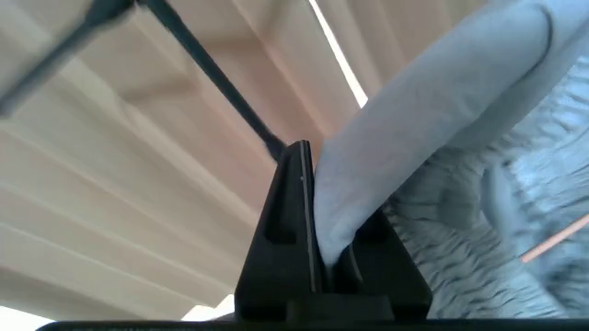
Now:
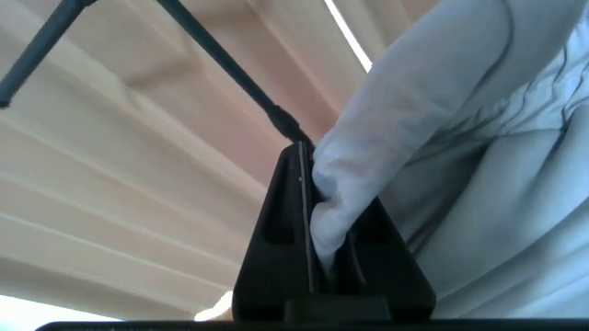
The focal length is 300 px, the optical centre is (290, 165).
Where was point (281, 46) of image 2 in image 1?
[279, 74]
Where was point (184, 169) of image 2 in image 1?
[172, 184]
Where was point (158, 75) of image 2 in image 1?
[156, 92]
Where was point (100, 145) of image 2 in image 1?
[88, 155]
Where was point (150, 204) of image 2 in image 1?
[133, 216]
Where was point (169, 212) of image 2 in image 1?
[152, 226]
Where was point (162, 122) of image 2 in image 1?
[154, 137]
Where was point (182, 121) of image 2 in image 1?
[175, 138]
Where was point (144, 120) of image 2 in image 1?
[136, 134]
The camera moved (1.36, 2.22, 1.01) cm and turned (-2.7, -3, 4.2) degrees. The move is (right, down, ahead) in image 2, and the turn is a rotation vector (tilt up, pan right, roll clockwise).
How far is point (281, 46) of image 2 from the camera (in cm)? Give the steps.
In image 1: (279, 74)
Lens distortion: small
Corrected for the turn = (279, 74) rotated by (2.7, 3, -4.2) degrees = (287, 59)
Shift in y = 59 − 46 = 13 px
Pixels from centre = 59 − 165 = -106 px
Depth = (focal length × move down − pixels from centre × move ahead) ÷ shift = (300 × 2.22 − (-106) × 1.01) ÷ 13 = (666 − (-107.06)) ÷ 13 = 773.06 ÷ 13 = 59.5 cm
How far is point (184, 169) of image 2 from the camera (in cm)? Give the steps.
In image 1: (172, 184)
Lens distortion: small
Corrected for the turn = (172, 184) rotated by (2.7, 3, -4.2) degrees = (191, 177)
Shift in y = 177 − 169 = 8 px, too small to triangulate
Estimated depth ≈ 77.5 cm
